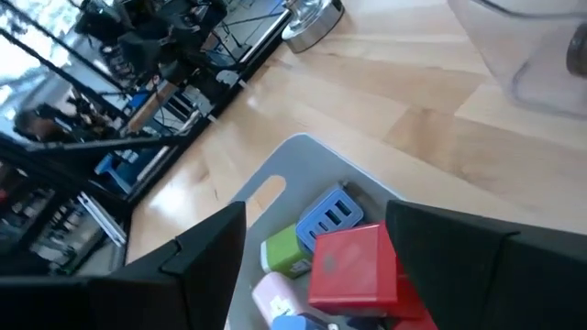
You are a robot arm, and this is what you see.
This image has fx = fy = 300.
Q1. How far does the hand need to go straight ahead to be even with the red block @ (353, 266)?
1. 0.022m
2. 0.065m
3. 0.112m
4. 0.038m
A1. 4

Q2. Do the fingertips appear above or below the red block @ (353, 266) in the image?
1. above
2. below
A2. 1

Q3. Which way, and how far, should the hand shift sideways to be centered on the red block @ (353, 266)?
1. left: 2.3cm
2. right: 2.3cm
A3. 2

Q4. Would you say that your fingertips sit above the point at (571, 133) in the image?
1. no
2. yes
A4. 1

